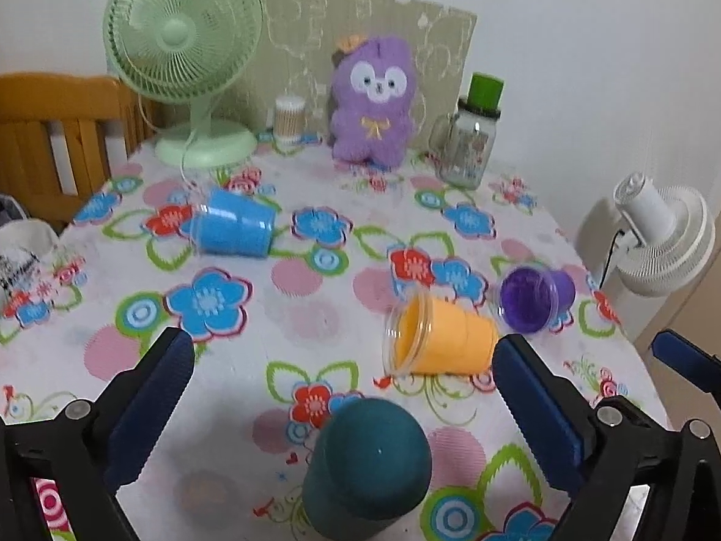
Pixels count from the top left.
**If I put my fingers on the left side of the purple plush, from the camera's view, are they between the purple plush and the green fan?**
yes

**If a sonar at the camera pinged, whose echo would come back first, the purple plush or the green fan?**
the green fan

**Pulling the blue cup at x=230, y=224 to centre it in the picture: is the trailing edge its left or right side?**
left

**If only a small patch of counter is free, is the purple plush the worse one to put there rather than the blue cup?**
yes

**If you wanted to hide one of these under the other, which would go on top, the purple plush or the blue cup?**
the purple plush

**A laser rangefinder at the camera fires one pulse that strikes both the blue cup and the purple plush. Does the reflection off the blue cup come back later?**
no

